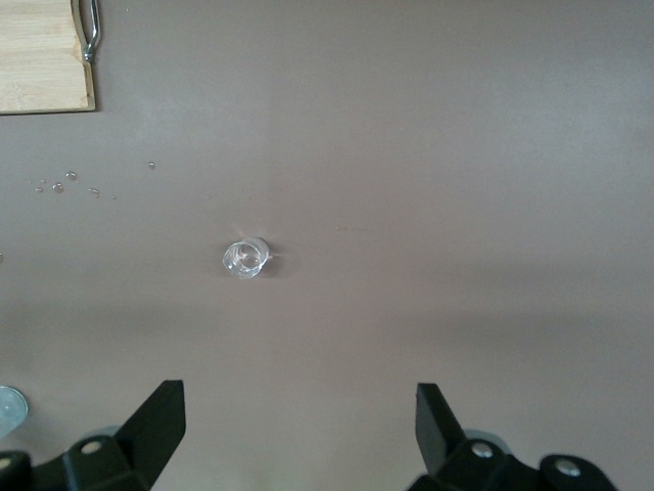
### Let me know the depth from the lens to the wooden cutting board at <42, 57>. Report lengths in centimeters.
Approximately 51.0 centimeters

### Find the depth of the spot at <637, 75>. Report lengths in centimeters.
Approximately 50.1 centimeters

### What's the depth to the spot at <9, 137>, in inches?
Approximately 21.6 inches

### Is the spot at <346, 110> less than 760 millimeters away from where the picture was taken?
Yep

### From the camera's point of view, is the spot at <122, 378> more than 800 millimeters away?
Nope

